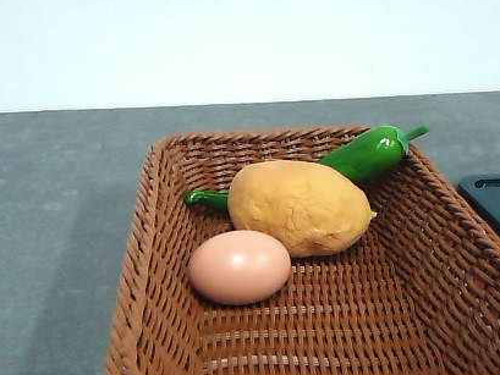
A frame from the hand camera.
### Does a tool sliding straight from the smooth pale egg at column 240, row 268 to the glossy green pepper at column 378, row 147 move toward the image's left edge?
No.

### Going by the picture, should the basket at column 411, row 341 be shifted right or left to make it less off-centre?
Left.

